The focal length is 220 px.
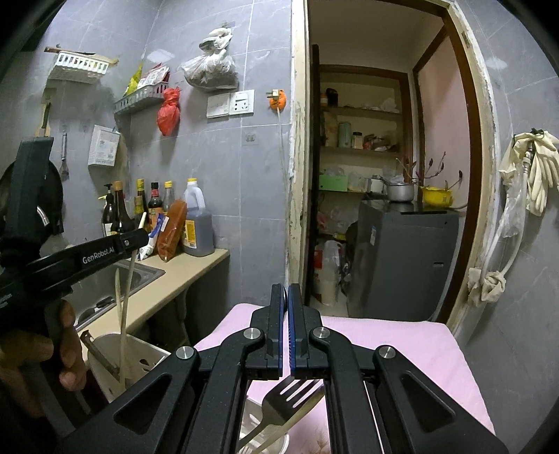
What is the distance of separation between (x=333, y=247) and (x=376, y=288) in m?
0.642

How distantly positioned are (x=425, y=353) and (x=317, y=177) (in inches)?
58.96

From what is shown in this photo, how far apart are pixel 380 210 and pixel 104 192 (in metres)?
1.281

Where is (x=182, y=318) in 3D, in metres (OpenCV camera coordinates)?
(-0.385, 0.322, 0.730)

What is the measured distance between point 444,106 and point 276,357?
161.1 cm

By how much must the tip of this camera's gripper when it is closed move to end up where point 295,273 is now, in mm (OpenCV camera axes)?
(47, 92, 595)

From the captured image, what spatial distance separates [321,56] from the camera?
145.3 centimetres

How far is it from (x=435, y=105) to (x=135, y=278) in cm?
191.4

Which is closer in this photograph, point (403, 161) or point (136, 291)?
point (136, 291)

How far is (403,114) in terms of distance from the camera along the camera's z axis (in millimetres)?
1448

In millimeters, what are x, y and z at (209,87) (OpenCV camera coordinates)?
(-235, -483, 548)

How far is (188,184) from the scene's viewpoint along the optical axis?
644 millimetres

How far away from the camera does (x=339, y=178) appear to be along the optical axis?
5.594 feet

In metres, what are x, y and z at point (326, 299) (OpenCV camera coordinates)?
(0.369, 0.522, 1.690)

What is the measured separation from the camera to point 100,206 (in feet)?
2.117

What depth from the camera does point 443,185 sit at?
1092 mm

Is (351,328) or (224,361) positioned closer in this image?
(224,361)

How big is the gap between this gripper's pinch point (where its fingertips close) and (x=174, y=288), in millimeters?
441

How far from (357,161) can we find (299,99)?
140.4cm

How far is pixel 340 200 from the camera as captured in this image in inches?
72.74

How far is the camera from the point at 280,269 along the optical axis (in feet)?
2.377

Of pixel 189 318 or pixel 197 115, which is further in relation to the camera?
pixel 189 318

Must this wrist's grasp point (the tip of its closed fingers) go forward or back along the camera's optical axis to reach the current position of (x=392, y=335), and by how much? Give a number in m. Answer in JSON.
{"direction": "forward", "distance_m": 0.203}

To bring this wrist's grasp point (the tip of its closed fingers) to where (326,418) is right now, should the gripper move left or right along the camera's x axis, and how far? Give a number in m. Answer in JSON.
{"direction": "right", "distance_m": 0.055}

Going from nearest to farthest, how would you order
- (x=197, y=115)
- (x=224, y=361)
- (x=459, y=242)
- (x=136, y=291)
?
1. (x=224, y=361)
2. (x=136, y=291)
3. (x=197, y=115)
4. (x=459, y=242)

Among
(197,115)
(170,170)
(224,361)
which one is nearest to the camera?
(224,361)

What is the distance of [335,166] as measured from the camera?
6.047 feet
